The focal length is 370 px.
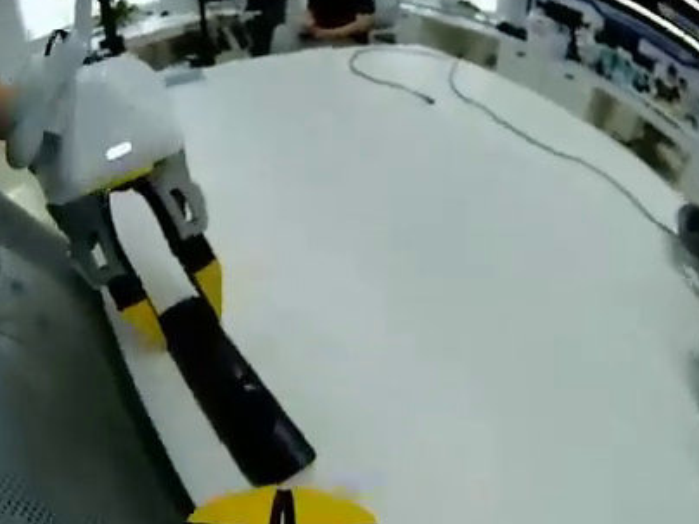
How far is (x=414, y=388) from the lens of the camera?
234mm

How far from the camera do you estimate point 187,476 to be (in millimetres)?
171

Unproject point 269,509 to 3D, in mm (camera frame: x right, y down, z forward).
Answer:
(-19, 64, 78)

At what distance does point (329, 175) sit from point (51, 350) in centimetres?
32.8

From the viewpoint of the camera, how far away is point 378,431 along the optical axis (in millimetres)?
210

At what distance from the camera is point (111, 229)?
0.600 feet

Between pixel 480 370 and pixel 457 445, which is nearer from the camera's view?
pixel 457 445

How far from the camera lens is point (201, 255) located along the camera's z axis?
22.3 centimetres

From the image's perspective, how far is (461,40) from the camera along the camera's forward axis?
2.903m

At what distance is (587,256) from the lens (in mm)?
371

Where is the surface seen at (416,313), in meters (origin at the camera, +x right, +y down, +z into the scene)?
(0.052, 0.039, 0.280)

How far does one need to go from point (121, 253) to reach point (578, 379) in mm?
353

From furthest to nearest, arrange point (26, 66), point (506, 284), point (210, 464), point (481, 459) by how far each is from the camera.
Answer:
point (506, 284)
point (481, 459)
point (210, 464)
point (26, 66)

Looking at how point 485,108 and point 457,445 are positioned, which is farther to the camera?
point 485,108

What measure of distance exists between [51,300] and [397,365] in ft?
0.884

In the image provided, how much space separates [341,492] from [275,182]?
0.313 meters

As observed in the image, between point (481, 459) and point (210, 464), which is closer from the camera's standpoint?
point (210, 464)

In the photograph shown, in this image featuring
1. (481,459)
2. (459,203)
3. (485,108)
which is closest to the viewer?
(481,459)

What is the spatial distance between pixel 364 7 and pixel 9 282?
7.331 ft

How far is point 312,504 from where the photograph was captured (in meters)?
0.081

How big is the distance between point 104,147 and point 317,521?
149 millimetres

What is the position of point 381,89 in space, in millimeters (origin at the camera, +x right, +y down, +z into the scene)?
(76, -345, 674)

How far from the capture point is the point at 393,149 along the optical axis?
0.475 m
